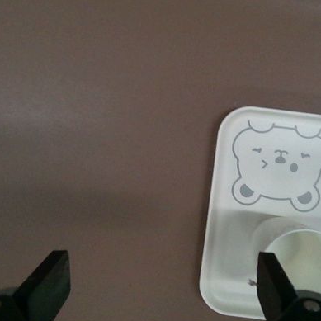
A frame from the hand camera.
the cup near (x=304, y=265) approach depth from the gripper tips	16.8 cm
lateral correction for the cup near (x=304, y=265)	right: 13.9 cm
